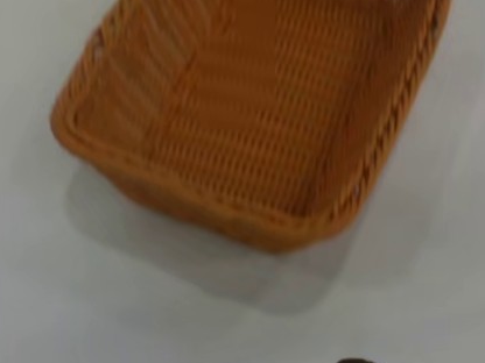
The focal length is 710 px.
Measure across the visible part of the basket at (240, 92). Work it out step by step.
Physical size ≈ 20.9 cm
Edge pixels: (111, 10), (403, 122)
Size in pixels = √((403 − 111)² + (122 − 10)²) = 313 px
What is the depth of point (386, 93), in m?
0.466
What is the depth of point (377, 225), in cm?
51.1
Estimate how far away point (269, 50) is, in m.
0.565
